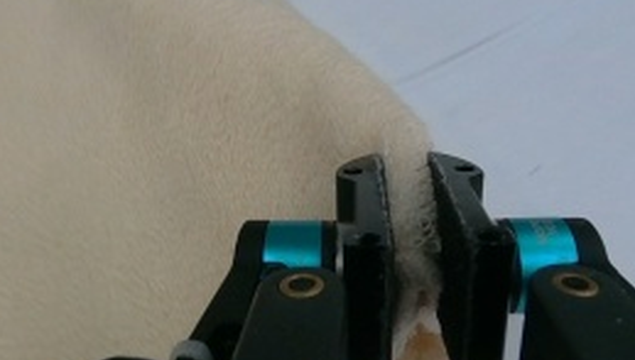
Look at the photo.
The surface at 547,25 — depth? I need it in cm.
Roughly 22.5 cm from the viewpoint.
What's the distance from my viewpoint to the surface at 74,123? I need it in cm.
Maybe 19.8 cm.
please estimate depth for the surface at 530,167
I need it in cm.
About 18.9 cm.
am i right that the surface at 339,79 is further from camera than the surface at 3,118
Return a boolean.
False
